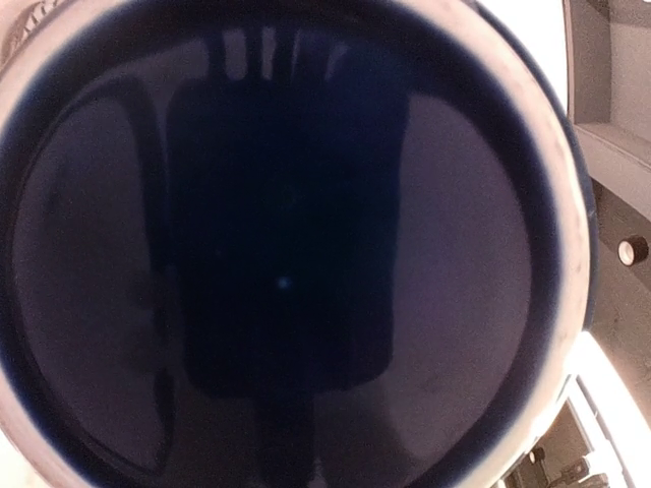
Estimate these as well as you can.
Query: Roughly how far is pixel 531,18 from pixel 619,176 in the actual scene? [feet] Tell me briefly.
Result: I'd say 8.5 feet.
Query: Do you think pixel 531,18 or pixel 619,176 is closer to the camera? Tell me briefly.
Result: It's pixel 531,18.
Query: Which is closer to the camera if you compare pixel 561,66 and pixel 596,33? Tell me briefly.
Result: Pixel 561,66 is the nearer one.
Query: Straight-line distance, pixel 561,66 to pixel 596,33? [feet] Tell me briefly.
Result: Just about 10.3 feet.
